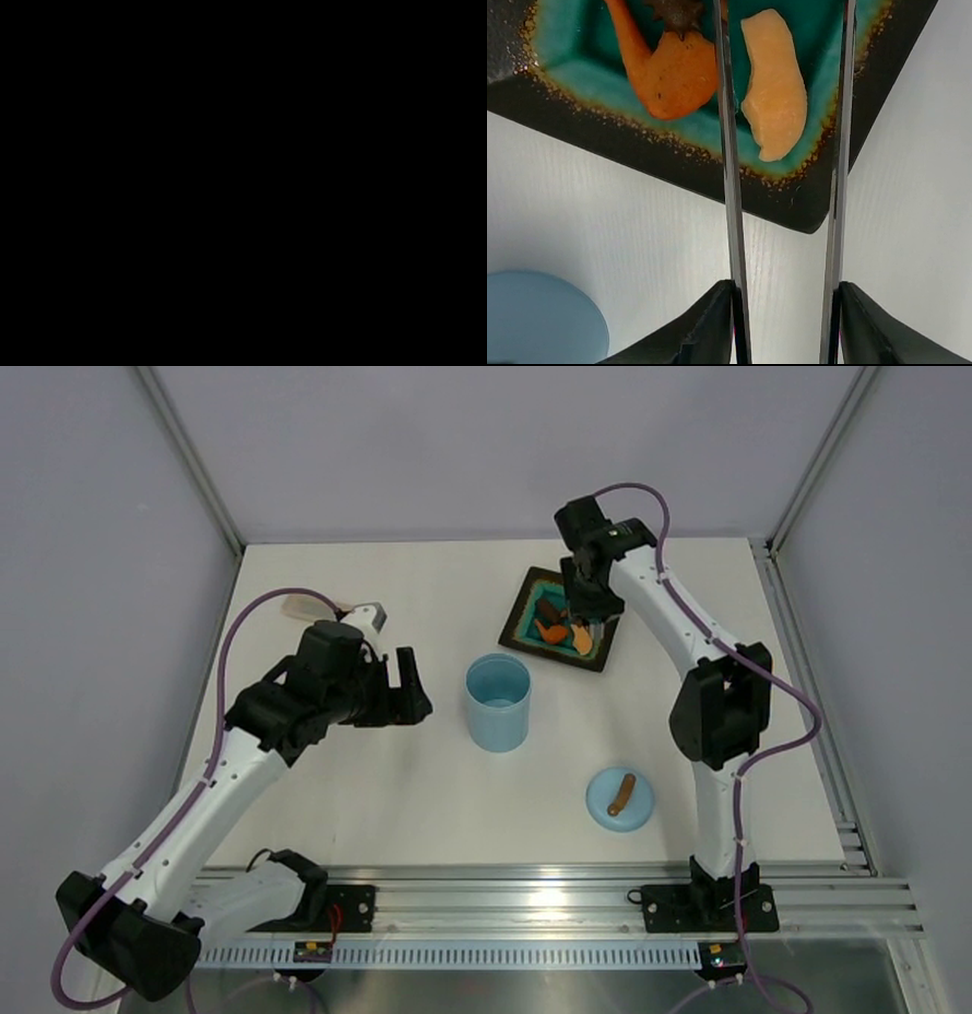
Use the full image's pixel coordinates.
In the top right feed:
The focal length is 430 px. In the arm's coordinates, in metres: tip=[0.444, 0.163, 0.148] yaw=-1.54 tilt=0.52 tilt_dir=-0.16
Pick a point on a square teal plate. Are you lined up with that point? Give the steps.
Square teal plate: at (502, 78)
Going straight down, the gripper lands at: (767, 199)
Gap right in the image ≈ -0.134 m
Gap up in the image ≈ 0.071 m
Image right, in the arm's axes = (cos(yaw), sin(yaw)) = (cos(-1.54), sin(-1.54)) = (0.031, -1.000)
Image up, in the arm's axes = (-sin(yaw), cos(yaw)) = (1.000, 0.031)
Move = gap right × image right + gap up × image up = -0.134 × (0.031, -1.000) + 0.071 × (1.000, 0.031) = (0.067, 0.136) m
Goal = tip + move = (0.444, 0.163) + (0.067, 0.136) = (0.511, 0.299) m
Distance to move = √(0.067² + 0.136²) = 0.152 m
Lined up (within 0.02 m)? 0.152 ≥ 0.02, so no
